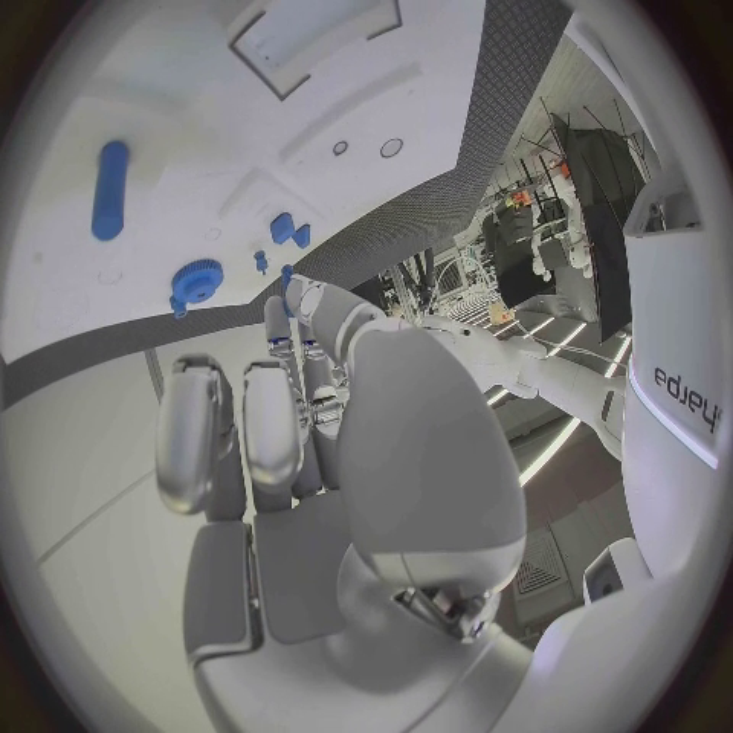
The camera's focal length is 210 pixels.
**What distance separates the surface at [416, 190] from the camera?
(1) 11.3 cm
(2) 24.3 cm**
2

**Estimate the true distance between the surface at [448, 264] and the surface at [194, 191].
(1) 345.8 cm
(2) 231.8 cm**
2

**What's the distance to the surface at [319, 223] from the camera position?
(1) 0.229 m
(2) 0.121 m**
1

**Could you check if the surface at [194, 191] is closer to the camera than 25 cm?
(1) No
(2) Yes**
2

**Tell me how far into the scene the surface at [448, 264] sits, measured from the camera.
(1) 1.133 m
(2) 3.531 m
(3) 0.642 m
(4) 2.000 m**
4

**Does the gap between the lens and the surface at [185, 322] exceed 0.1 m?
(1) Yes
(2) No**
1

